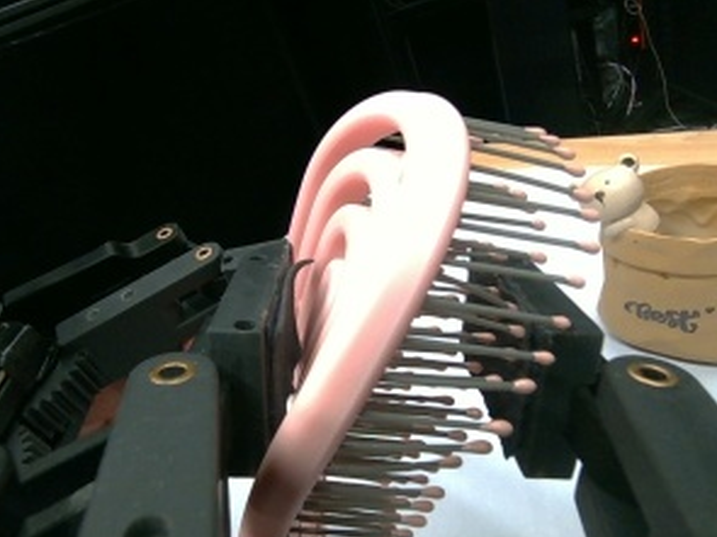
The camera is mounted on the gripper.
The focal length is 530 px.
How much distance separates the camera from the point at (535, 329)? 8 centimeters.
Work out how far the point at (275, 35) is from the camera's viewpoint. 132 centimeters.
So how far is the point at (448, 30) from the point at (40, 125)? 101 centimeters.
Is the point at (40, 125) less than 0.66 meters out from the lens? No.
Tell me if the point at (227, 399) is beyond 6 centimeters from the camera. Yes.
